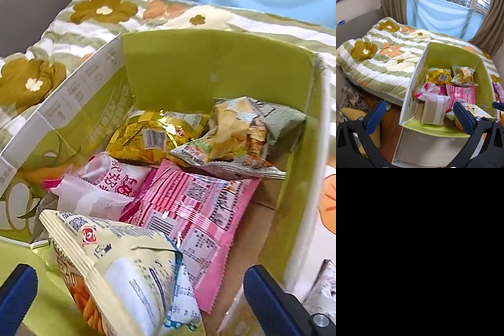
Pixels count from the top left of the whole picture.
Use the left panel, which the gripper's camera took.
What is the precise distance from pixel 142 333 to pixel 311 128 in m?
0.193

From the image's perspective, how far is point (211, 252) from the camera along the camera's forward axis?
180 millimetres

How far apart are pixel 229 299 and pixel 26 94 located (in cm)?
83.7

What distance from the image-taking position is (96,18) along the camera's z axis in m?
0.893

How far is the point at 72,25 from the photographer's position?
875 mm

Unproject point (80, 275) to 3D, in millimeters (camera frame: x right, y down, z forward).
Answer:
(-47, 58, 118)

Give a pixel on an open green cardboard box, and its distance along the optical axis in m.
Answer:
(218,57), 0.260 m

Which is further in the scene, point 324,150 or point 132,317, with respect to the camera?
point 324,150

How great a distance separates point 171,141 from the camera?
0.264 meters

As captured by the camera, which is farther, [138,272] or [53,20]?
[53,20]

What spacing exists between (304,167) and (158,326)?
14.5 cm

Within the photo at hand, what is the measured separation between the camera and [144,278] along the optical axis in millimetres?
115

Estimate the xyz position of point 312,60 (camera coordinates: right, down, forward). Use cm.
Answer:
(14.3, -11.0, 19.6)

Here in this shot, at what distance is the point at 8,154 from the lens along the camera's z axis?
20.5 centimetres

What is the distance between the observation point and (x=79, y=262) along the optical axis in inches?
4.81

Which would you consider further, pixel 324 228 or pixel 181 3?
pixel 181 3

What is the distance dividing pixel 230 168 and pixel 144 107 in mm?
177

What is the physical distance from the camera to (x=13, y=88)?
69.4 cm
